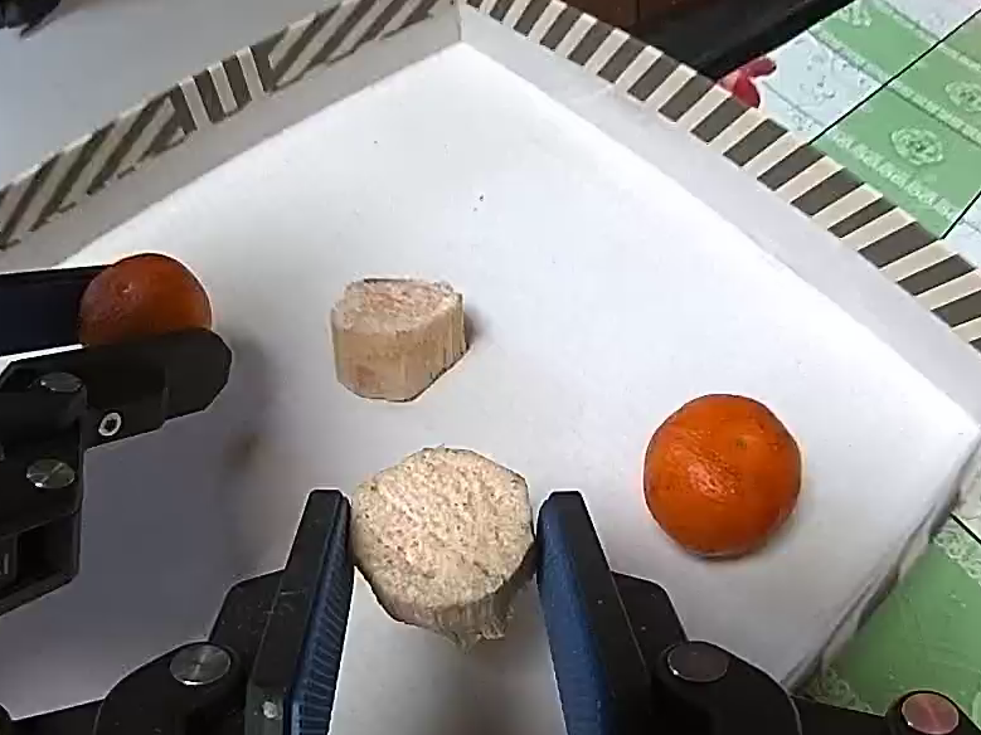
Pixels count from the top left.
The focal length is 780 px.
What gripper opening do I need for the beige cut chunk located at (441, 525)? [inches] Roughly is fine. 1 inch.
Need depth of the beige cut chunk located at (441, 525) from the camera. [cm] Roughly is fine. 11 centimetres.
